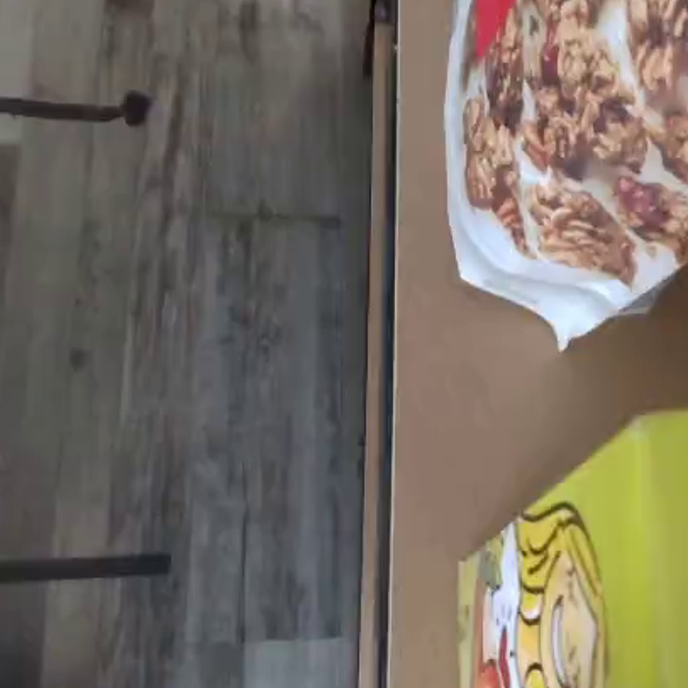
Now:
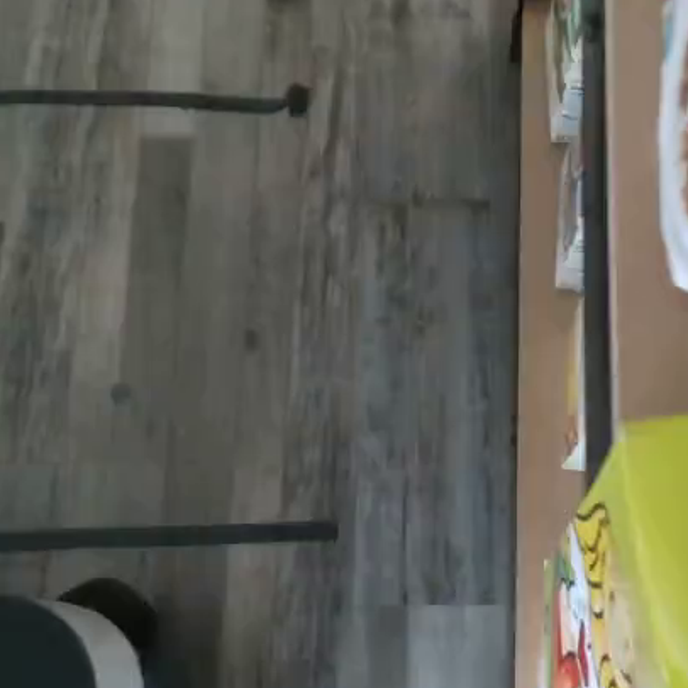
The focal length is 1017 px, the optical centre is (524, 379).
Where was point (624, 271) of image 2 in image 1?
[408, 265]
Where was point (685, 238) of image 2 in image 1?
[468, 227]
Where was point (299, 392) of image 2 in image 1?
[130, 415]
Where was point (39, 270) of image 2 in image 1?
out of view
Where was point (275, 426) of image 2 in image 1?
[103, 452]
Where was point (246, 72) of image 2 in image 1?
[80, 77]
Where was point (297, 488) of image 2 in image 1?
[125, 519]
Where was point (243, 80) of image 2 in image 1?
[75, 86]
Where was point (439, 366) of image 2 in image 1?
[285, 388]
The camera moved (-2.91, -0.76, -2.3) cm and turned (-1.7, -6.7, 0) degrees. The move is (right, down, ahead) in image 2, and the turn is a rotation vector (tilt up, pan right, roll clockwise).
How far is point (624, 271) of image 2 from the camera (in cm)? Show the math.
In image 1: (408, 265)
Lens distortion: small
Without the rotation = (408, 265) rotated by (1.7, 6.7, 0) degrees = (527, 235)
Parallax in x = 527 - 624 = -97 px
Pixels from centre = 527 - 524 = 3 px
Depth = (focal length · move right - pixels from centre · move ahead) / parallax = (1017 · (-2.91) - 3 · (-2.3)) / (-97) = (-2959.47 - (-6.9)) / (-97) = -2952.57 / (-97) = 30.4 cm
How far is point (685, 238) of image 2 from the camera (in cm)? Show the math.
In image 1: (468, 227)
Lens distortion: small
Without the rotation = (468, 227) rotated by (1.7, 6.7, 0) degrees = (587, 196)
Parallax in x = 587 - 685 = -98 px
Pixels from centre = 587 - 524 = 63 px
Depth = (focal length · move right - pixels from centre · move ahead) / parallax = (1017 · (-2.91) - 63 · (-2.3)) / (-98) = (-2959.47 - (-144.9)) / (-98) = -2814.57 / (-98) = 28.7 cm
